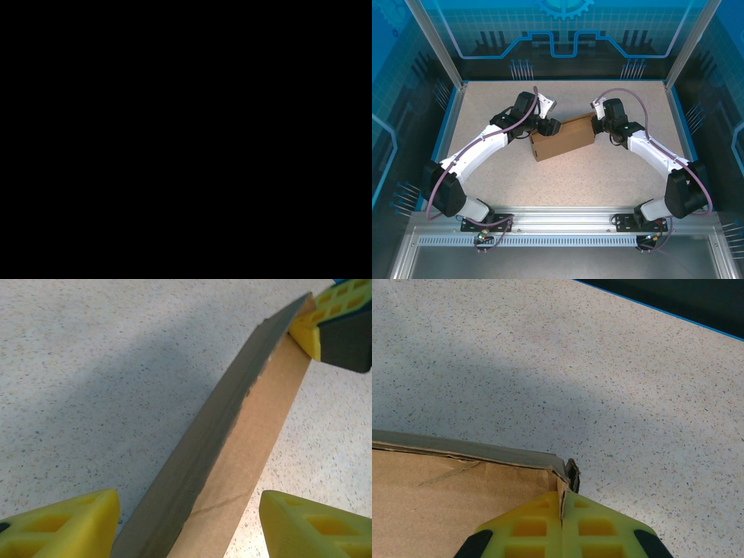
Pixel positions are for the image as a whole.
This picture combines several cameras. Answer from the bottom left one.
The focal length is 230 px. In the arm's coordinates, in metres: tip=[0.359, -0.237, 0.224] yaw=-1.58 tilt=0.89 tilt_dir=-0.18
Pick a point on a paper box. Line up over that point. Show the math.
Paper box: pixel (232, 453)
Going straight down, the gripper lands at: (156, 508)
Error right in the image ≈ 0.038 m
Error up in the image ≈ 0.032 m
Image right, in the arm's axes = (cos(yaw), sin(yaw)) = (cos(-1.58), sin(-1.58)) = (-0.009, -1.000)
Image up, in the arm's axes = (-sin(yaw), cos(yaw)) = (1.000, -0.009)
Move = error right × image right + error up × image up = 0.038 × (-0.009, -1.000) + 0.032 × (1.000, -0.009) = (0.032, -0.038) m
Goal = tip + move = (0.359, -0.237) + (0.032, -0.038) = (0.391, -0.275) m
Distance to move = √(0.032² + (-0.038)²) = 0.050 m
Lined up to begin with (within 0.02 m)? 0.050 ≥ 0.02, so no
